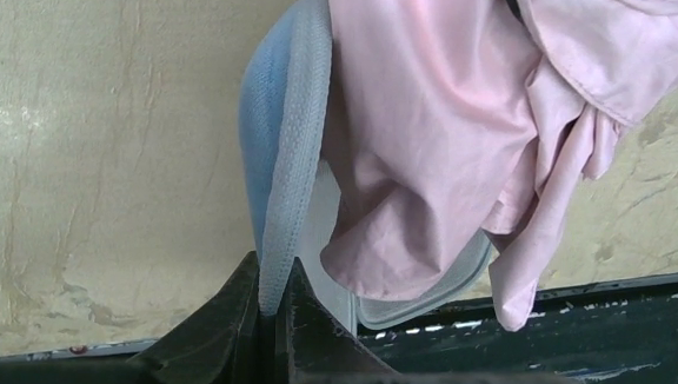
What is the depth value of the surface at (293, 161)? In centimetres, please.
9.3
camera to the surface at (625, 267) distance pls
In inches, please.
13.5
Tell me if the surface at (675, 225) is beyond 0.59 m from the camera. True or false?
False
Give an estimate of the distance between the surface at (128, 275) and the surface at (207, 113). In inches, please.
3.6
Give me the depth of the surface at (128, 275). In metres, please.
0.243
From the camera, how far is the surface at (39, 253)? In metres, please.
0.223
